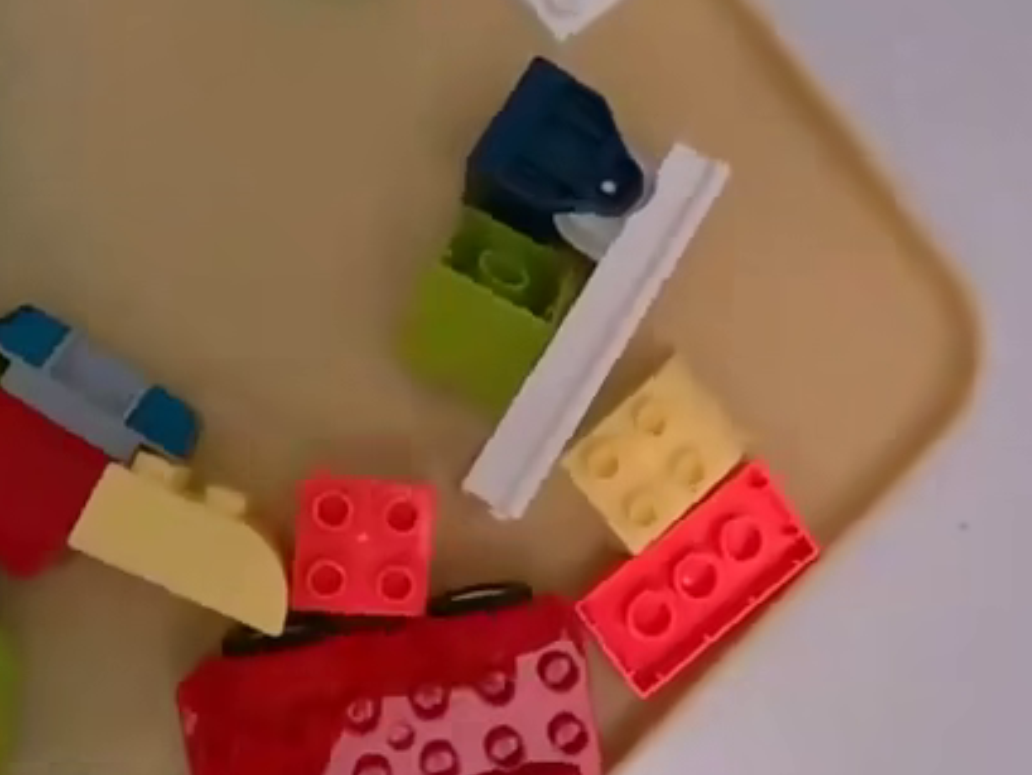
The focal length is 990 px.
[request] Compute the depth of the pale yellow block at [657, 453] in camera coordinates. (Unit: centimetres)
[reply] Roughly 25.2 centimetres from the viewpoint.
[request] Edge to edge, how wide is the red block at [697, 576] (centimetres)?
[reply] About 3.2 centimetres across.
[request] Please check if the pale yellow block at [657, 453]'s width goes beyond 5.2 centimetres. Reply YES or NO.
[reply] NO
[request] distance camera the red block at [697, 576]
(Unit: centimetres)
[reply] The camera is 26.3 centimetres from the red block at [697, 576].
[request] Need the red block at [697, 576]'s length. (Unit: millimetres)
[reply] close to 65 millimetres
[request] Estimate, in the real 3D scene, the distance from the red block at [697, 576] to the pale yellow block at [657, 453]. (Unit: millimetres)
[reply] About 36 millimetres apart.
